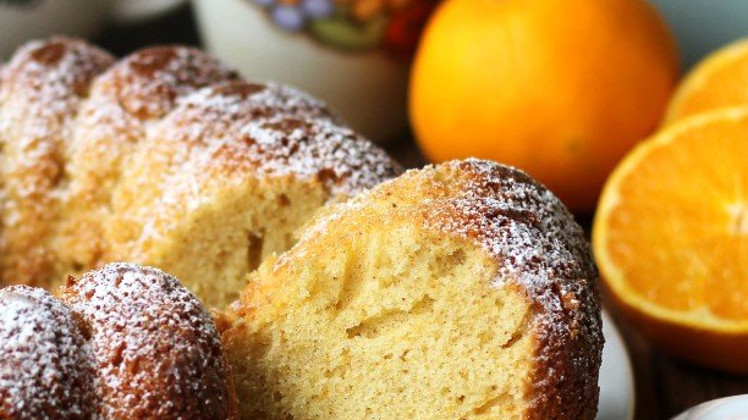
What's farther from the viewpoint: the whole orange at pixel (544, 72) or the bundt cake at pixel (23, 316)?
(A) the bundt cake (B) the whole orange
B
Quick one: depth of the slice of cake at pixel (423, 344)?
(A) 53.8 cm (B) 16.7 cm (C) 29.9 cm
A
